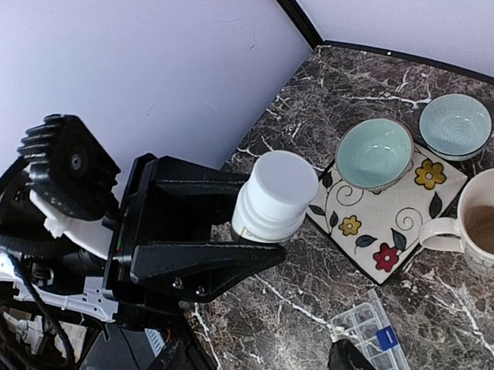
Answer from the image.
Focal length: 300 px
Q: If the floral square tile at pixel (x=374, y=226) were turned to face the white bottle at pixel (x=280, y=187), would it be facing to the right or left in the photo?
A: left
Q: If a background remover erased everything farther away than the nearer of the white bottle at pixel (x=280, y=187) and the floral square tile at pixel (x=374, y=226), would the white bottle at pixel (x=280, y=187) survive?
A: yes
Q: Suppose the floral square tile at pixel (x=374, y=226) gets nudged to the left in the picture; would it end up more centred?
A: yes
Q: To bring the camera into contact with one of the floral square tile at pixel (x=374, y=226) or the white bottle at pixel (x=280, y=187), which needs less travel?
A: the white bottle
